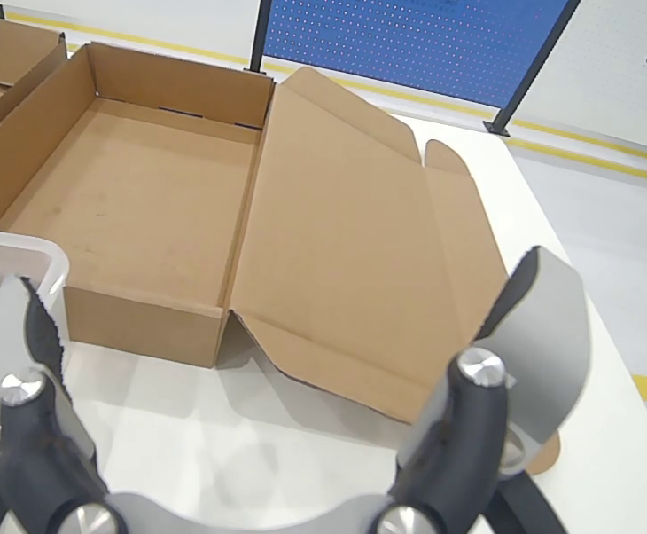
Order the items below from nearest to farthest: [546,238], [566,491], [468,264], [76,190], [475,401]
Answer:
[475,401]
[566,491]
[76,190]
[468,264]
[546,238]

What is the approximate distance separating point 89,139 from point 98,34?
7.372 feet

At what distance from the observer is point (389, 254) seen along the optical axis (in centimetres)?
37.9

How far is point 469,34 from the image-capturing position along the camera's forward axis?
215.7 cm

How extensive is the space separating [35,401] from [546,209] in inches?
91.75

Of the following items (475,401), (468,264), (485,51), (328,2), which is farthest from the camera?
(485,51)

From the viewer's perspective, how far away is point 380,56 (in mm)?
2240

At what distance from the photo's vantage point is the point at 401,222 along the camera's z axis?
423 mm

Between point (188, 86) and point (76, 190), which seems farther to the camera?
point (188, 86)

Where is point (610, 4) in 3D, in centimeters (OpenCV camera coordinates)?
(133.7, -121.7, 206.0)

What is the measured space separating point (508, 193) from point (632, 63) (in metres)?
2.377

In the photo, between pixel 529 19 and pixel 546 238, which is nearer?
pixel 546 238

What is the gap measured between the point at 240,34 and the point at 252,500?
235.3 cm

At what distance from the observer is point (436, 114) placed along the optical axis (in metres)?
2.450

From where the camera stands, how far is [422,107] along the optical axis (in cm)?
244.8

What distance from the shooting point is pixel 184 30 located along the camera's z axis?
82.70 inches

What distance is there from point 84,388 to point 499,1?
242.6cm

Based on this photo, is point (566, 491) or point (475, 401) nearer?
point (475, 401)

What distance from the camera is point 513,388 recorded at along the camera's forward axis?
88 mm

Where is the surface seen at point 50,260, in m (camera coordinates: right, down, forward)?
(-0.141, -0.003, 0.200)

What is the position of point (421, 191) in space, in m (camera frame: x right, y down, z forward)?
(0.106, -0.083, 0.484)

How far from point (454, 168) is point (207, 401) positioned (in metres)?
0.408

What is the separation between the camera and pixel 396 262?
379 millimetres
